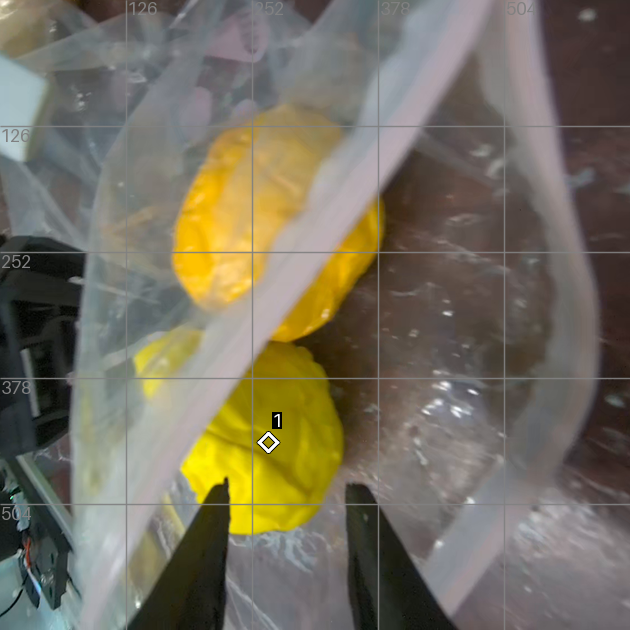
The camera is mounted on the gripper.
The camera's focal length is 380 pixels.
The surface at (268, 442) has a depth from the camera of 5 inches.
